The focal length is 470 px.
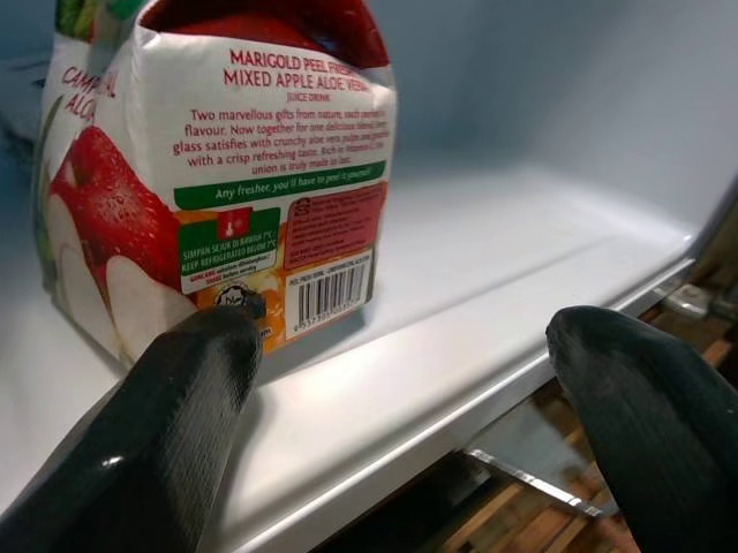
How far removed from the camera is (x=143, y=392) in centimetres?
6.3

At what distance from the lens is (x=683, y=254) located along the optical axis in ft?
0.845

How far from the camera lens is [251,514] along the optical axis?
9.7cm

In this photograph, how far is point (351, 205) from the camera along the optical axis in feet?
0.419

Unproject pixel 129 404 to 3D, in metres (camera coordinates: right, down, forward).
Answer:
(-0.032, 0.017, 0.061)

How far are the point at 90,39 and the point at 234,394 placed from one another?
0.083 metres

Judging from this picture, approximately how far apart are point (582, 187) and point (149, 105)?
0.280 metres

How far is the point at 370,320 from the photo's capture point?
6.42 inches

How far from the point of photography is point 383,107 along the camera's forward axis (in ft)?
0.402

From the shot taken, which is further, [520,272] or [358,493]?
[520,272]

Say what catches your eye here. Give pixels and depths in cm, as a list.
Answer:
- carton (218, 173): 9.7 cm

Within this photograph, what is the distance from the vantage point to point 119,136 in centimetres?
9.0

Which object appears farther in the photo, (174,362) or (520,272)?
(520,272)

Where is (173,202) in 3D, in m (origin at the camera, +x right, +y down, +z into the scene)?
(-0.040, -0.015, 0.094)

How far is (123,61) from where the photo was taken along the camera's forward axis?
0.085 metres

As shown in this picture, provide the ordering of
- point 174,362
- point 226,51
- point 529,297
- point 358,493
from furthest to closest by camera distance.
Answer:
1. point 529,297
2. point 358,493
3. point 226,51
4. point 174,362

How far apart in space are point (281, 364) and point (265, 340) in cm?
1.8
